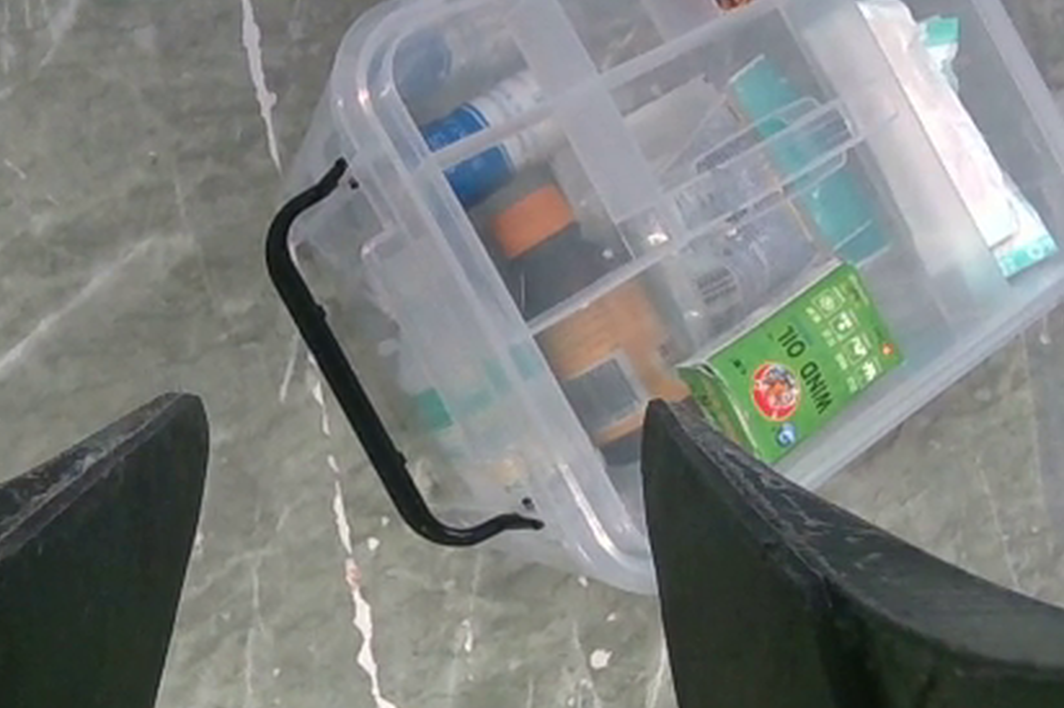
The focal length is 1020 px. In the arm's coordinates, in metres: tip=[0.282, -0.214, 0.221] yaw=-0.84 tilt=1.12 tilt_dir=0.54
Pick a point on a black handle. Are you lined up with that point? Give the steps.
Black handle: pixel (300, 303)
Where the gripper would land if lowered vertically: (251, 484)
Offset right in the picture ~ 0.000 m
Offset up in the picture ~ 0.048 m
Picture right, in the arm's axes = (cos(yaw), sin(yaw)) = (cos(-0.84), sin(-0.84)) = (0.667, -0.745)
Picture up, in the arm's axes = (-sin(yaw), cos(yaw)) = (0.745, 0.667)
Move = offset right * picture right + offset up * picture up = 0.000 * (0.667, -0.745) + 0.048 * (0.745, 0.667) = (0.036, 0.032) m
Goal = tip + move = (0.282, -0.214) + (0.036, 0.032) = (0.318, -0.182) m
Length of the move = sqrt(0.036**2 + 0.032**2) = 0.048 m
Lined up (within 0.02 m)? 0.048 >= 0.02, so no
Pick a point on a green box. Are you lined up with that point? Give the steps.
Green box: pixel (788, 373)
Where the gripper would land if lowered vertically: (251, 484)
Offset right in the picture ~ 0.120 m
Offset up in the picture ~ 0.027 m
Picture right, in the arm's axes = (cos(yaw), sin(yaw)) = (cos(-0.84), sin(-0.84)) = (0.667, -0.745)
Picture up, in the arm's axes = (-sin(yaw), cos(yaw)) = (0.745, 0.667)
Move = offset right * picture right + offset up * picture up = 0.120 * (0.667, -0.745) + 0.027 * (0.745, 0.667) = (0.100, -0.071) m
Goal = tip + move = (0.282, -0.214) + (0.100, -0.071) = (0.382, -0.285) m
Length of the move = sqrt(0.100**2 + (-0.071)**2) = 0.123 m
Lined up (within 0.02 m)? 0.123 >= 0.02, so no
